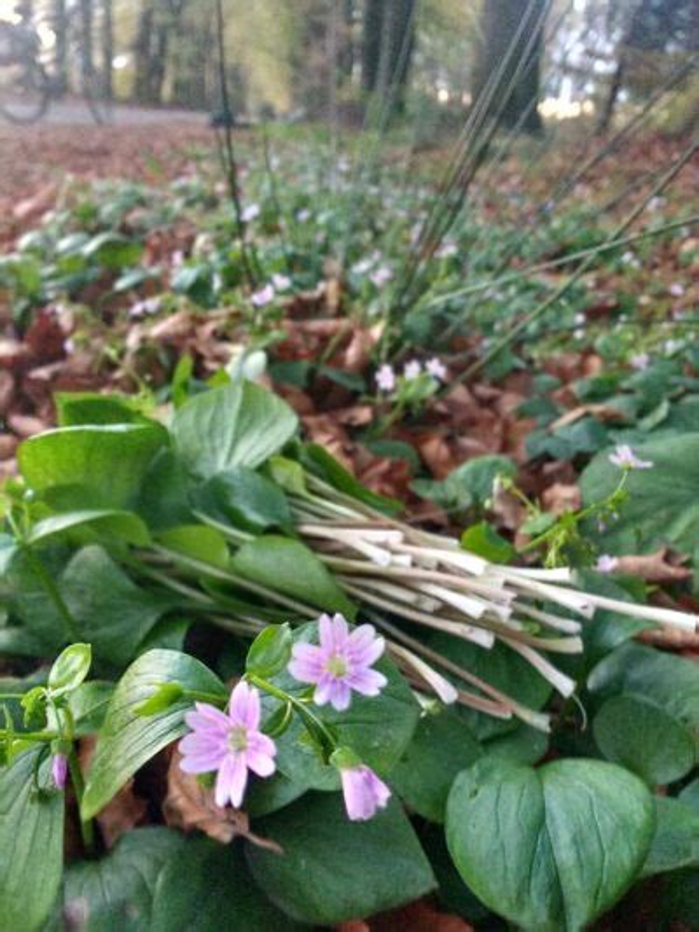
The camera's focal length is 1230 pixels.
the cluster of flowers @ (256, 747) depth estimate (metres): 0.178
the spot at (268, 651) range from camera (metres): 0.188
depth at the plant stem @ (79, 801) (metres): 0.221
the cluster of flowers @ (256, 747) to the pink flower @ (228, 744) straight line (metres): 0.005
distance camera to the bundle of stems (metres): 0.256
the dry leaf @ (205, 810) camera range (metres): 0.216
measured depth of the green leaf @ (338, 861) (metres): 0.209
point-to-point distance the plant stem @ (79, 801)–the bundle of stems @ (422, 600) (metres): 0.079
